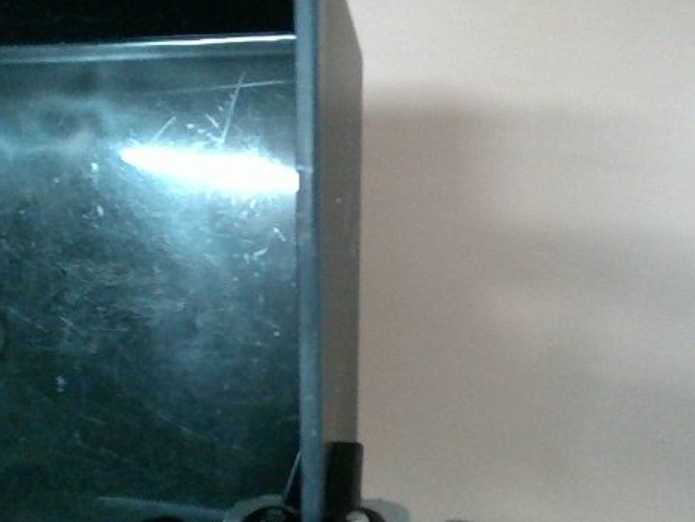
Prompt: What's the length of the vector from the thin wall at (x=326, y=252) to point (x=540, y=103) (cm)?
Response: 22.5

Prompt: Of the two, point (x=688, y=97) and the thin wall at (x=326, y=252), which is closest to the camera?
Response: thin wall at (x=326, y=252)

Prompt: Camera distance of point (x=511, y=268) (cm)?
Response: 30.3

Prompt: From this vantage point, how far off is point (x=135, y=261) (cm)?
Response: 20.7

